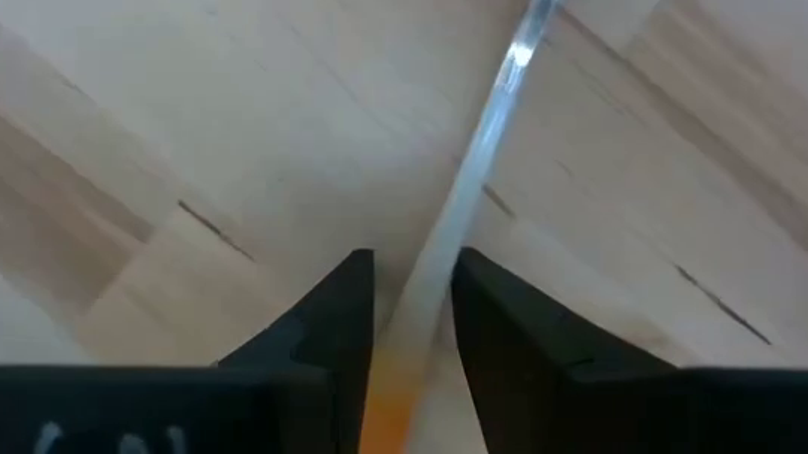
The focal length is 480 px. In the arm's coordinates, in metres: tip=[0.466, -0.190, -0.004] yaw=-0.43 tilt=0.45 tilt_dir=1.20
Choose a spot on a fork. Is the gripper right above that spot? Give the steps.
Fork: pixel (481, 178)
Going straight down, the gripper lands at: (413, 269)
Gap right in the picture: about 0.015 m
Gap up in the picture: about 0.021 m
Picture right, in the arm's axes = (cos(yaw), sin(yaw)) = (cos(-0.43), sin(-0.43)) = (0.909, -0.417)
Picture up, in the arm's axes = (-sin(yaw), cos(yaw)) = (0.417, 0.909)
Move = gap right * picture right + gap up * picture up = 0.015 * (0.909, -0.417) + 0.021 * (0.417, 0.909) = (0.022, 0.013) m
New position = tip + move = (0.466, -0.190) + (0.022, 0.013) = (0.488, -0.177) m
Distance to move = sqrt(0.022^2 + 0.013^2) = 0.026 m
Lined up (within 0.02 m)? 0.026 >= 0.02, so no
